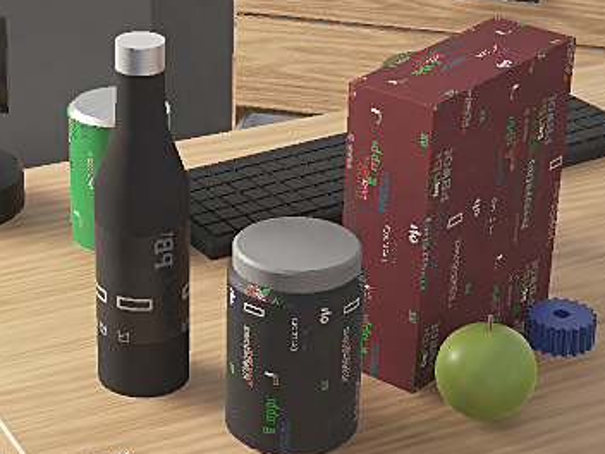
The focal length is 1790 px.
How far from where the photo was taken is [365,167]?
111.8 centimetres

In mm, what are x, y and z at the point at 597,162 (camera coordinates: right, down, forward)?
(245, -53, 1505)

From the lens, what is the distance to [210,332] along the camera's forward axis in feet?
4.007

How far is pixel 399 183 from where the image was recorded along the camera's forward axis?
1.105m

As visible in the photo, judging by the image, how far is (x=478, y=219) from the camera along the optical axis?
3.790 feet

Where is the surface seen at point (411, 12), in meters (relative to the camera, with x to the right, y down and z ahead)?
(0.162, -0.319, 2.694)

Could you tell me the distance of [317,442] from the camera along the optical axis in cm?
107.4

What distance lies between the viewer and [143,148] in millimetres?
1078

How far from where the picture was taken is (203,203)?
1369mm

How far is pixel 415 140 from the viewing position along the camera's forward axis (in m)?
1.087

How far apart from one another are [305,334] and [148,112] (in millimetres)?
165

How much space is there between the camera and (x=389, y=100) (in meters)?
1.089

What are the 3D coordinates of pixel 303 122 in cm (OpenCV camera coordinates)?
(0.1, -9.1, 156.6)
